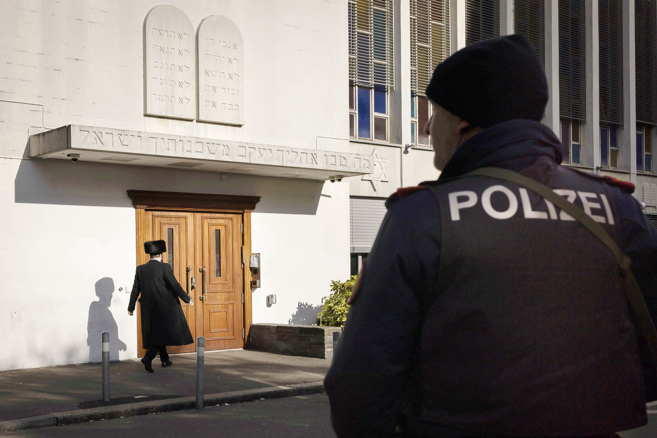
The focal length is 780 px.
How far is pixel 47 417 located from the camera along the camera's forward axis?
26.5ft

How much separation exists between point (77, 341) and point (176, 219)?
272cm

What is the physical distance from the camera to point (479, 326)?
1.49 metres

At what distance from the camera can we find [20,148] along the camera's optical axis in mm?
12062

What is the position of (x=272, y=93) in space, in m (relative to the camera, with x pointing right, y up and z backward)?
(-1.07, 2.40, -14.95)

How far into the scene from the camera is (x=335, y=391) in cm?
155

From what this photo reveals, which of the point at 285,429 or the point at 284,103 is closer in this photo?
the point at 285,429

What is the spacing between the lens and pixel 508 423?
147 cm

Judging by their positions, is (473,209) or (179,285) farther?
(179,285)

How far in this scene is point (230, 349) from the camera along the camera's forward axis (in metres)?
14.6

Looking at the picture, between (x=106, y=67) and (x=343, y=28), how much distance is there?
5.35 meters

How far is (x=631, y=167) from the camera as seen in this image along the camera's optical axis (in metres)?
23.6

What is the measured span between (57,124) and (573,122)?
50.8 feet

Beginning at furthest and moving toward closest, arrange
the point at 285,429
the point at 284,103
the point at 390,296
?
the point at 284,103, the point at 285,429, the point at 390,296

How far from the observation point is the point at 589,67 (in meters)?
22.8

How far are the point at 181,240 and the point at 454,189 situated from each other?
1278 centimetres

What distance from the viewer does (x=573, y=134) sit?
2267 centimetres

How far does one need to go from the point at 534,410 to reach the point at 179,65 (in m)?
13.0

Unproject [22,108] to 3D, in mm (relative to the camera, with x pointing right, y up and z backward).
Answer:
(-4735, 1705, -12086)

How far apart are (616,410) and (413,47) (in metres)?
18.0

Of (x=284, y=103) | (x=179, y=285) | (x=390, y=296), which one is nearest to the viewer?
(x=390, y=296)

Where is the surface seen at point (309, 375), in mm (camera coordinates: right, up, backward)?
(-278, -2227, -11141)

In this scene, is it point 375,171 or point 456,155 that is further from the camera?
point 375,171
